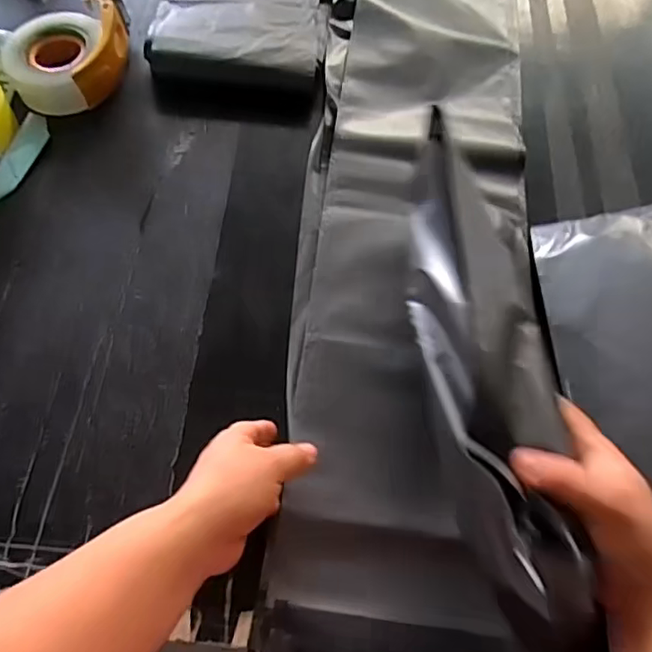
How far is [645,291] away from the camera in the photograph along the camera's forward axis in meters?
0.543

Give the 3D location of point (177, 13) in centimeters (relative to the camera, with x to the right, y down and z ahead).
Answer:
(-19.3, -40.6, 72.8)

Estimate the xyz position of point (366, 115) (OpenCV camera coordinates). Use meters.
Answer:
(0.045, -0.247, 0.680)

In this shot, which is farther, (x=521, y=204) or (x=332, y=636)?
(x=521, y=204)

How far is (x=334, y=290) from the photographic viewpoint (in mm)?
576

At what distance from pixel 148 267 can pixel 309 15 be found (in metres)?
0.417

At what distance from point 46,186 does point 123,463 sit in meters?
0.332

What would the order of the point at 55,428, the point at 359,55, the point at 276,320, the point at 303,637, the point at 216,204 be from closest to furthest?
the point at 303,637 < the point at 55,428 < the point at 276,320 < the point at 216,204 < the point at 359,55

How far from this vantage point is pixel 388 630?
0.454 m

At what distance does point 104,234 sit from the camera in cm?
59.8

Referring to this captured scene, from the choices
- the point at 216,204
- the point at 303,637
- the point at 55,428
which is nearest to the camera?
the point at 303,637

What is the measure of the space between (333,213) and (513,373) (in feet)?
0.915

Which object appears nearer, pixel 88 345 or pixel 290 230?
pixel 88 345

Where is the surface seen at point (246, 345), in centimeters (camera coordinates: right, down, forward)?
(-7.7, 1.9, 55.4)

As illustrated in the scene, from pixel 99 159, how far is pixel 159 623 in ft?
1.659

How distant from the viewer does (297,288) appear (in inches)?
23.01

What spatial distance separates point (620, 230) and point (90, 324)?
52.0 cm

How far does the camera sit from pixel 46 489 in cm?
47.9

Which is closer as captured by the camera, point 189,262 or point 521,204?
point 189,262

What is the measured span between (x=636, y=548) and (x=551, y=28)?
2.332ft

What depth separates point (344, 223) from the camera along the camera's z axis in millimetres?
611

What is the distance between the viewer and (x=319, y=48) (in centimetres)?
70.6

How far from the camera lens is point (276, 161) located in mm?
660
